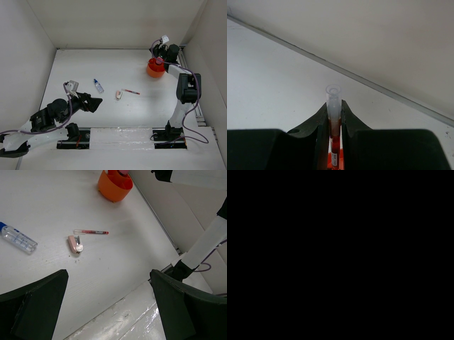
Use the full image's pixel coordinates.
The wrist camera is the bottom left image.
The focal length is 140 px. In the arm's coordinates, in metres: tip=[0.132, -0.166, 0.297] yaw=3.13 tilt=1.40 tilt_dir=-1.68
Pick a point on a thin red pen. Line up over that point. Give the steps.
Thin red pen: pixel (90, 232)
Spot straight below the gripper: (62, 306)
Offset right in the picture ≈ 0.060 m
Offset up in the picture ≈ 0.272 m
Picture right, in the arm's axes = (cos(yaw), sin(yaw)) = (cos(3.13), sin(3.13)) = (-1.000, 0.012)
Picture up, in the arm's axes = (-sin(yaw), cos(yaw)) = (-0.012, -1.000)
Move = offset right × picture right + offset up × picture up = 0.060 × (-1.000, 0.012) + 0.272 × (-0.012, -1.000) = (-0.063, -0.271) m
Target = tip + move = (0.132, -0.166) + (-0.063, -0.271) = (0.069, -0.437) m
Length of the move = √((-0.063)² + (-0.271)²) = 0.278 m
Lined up before moving (within 0.02 m)? 0.278 ≥ 0.02, so no
